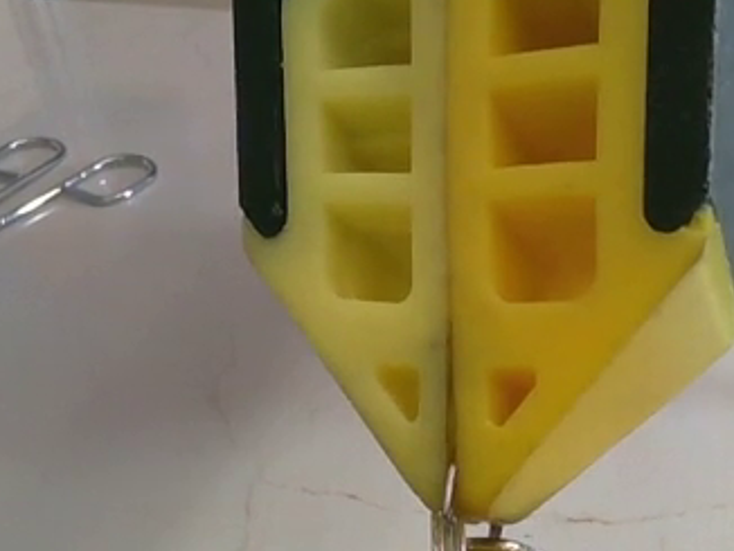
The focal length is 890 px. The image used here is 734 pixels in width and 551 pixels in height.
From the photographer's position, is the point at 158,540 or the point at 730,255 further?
the point at 158,540

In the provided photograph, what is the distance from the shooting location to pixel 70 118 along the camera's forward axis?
56.8 centimetres

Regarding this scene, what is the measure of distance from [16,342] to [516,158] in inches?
13.13

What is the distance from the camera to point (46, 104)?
588mm

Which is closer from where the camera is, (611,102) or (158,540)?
(611,102)

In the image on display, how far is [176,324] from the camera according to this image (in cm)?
37.9

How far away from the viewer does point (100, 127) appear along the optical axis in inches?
21.70

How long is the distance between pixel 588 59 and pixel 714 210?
0.018 meters

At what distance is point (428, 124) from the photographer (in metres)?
0.088

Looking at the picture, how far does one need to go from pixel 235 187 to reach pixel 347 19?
386 millimetres

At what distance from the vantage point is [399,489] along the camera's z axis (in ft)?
0.957

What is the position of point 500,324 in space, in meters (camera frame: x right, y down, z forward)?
(0.013, 0.005, 0.085)

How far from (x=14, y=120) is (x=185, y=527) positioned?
37.1 cm

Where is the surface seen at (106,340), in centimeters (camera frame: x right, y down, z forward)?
(-10.7, 2.7, 37.4)

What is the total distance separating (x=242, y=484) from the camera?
30.0 centimetres

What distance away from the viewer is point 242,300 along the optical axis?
0.389 meters

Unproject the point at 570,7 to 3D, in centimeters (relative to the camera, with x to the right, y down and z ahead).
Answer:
(2.0, -2.6, 8.7)

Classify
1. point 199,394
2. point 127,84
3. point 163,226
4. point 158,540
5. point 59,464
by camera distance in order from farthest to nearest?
point 127,84
point 163,226
point 199,394
point 59,464
point 158,540

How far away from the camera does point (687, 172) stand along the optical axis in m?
0.076

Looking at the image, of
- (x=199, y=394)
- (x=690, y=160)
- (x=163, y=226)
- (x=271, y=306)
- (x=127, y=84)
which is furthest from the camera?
(x=127, y=84)

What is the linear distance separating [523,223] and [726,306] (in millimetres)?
21

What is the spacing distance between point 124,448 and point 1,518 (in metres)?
0.045

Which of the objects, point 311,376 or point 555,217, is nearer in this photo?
point 555,217
